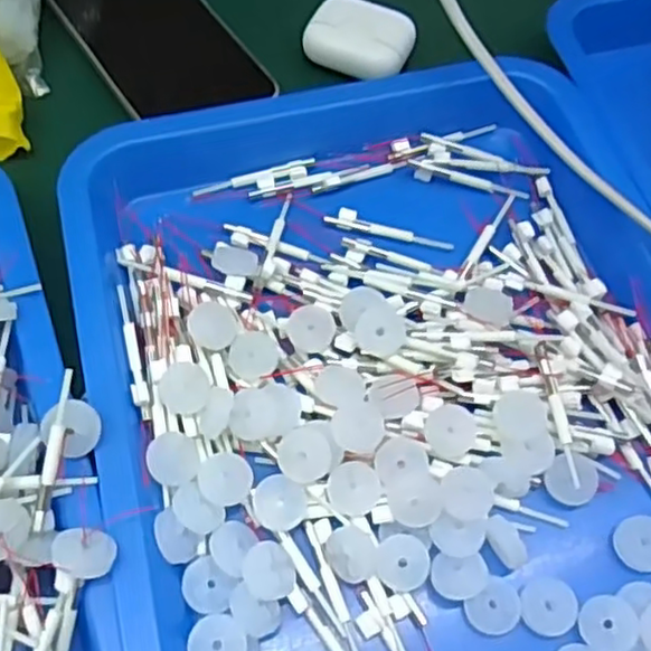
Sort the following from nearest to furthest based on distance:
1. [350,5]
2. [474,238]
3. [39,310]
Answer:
[39,310]
[474,238]
[350,5]

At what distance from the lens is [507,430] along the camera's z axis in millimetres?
306

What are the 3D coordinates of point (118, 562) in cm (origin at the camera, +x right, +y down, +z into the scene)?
(-7.3, 8.4, 26.3)

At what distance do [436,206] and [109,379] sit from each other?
182mm

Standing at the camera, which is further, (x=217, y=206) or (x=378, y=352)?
(x=217, y=206)

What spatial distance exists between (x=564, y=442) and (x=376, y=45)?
233 mm

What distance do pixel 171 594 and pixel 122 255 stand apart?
15.3cm

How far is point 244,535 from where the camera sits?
0.287m

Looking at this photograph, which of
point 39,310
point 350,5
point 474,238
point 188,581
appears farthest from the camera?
point 350,5

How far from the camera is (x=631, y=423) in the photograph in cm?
32.3

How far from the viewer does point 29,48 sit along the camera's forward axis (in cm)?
40.2

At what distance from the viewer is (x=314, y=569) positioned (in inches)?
11.45

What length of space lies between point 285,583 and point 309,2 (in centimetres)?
33.2

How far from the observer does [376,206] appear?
37.8 centimetres

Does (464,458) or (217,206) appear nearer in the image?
(464,458)

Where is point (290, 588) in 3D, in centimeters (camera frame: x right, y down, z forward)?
(-1.3, 9.9, 28.1)

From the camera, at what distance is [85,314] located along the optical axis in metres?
0.312

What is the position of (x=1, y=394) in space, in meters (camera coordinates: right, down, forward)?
(-0.126, 0.027, 0.289)

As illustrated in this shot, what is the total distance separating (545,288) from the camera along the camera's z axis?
1.139 feet

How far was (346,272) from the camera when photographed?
35.1cm

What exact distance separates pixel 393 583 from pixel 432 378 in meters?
0.083

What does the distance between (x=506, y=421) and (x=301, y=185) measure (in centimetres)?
15.7

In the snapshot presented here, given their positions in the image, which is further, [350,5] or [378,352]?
[350,5]
